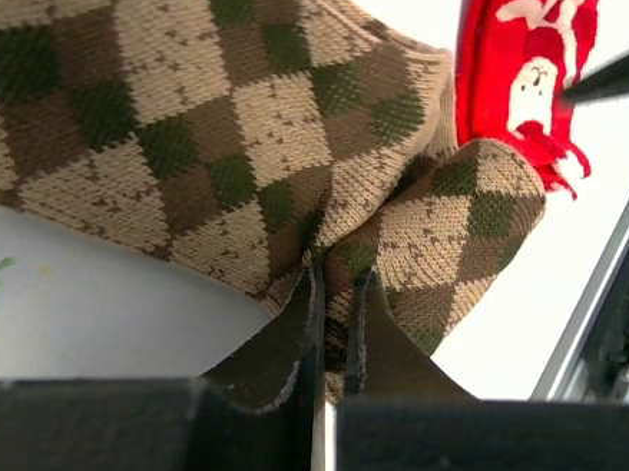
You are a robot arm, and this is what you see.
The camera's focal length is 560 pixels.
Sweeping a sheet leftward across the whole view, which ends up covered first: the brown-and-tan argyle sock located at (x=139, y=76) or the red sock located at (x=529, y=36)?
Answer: the red sock
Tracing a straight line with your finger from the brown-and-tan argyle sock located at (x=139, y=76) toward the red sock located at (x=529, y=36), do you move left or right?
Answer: right
